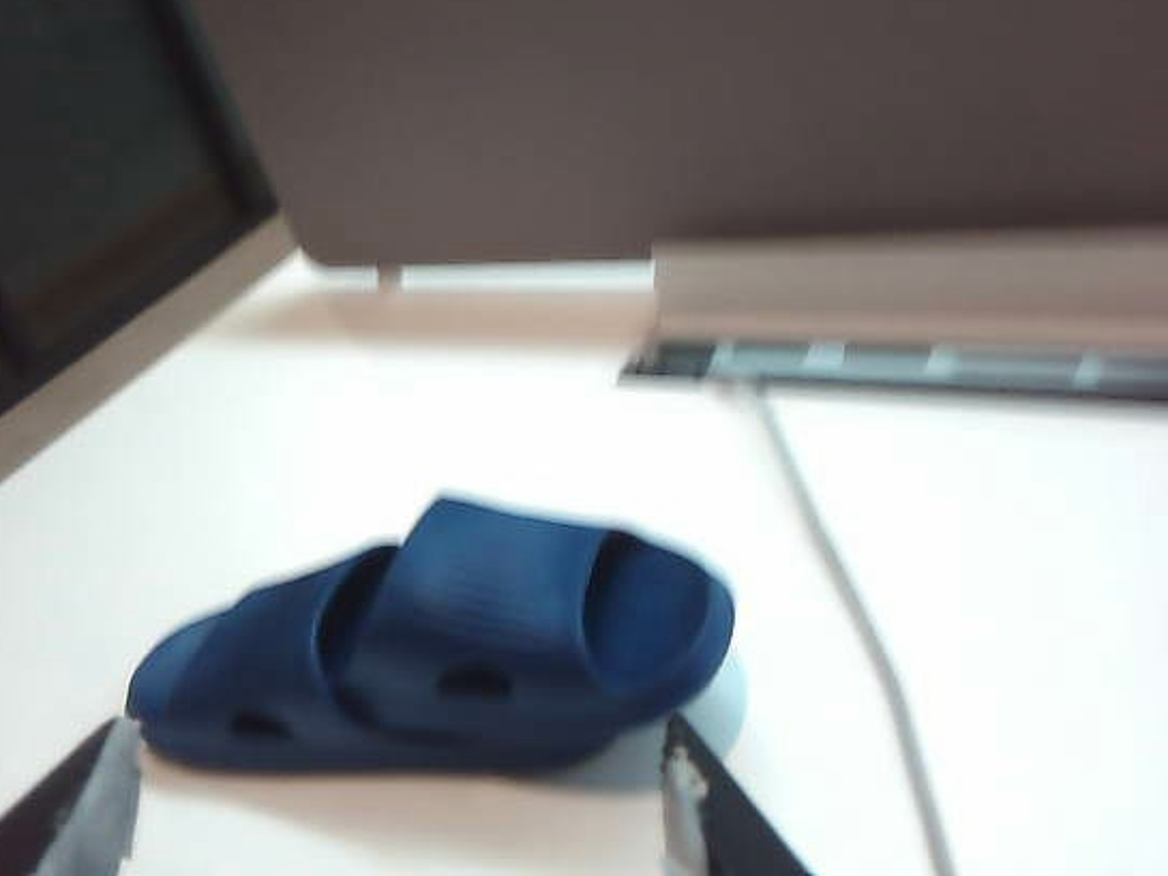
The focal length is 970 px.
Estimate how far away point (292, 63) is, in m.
0.848
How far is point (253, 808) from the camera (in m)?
0.481
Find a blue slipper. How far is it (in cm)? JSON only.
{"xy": [498, 641], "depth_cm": 40.3}
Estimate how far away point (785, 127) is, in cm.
66.2
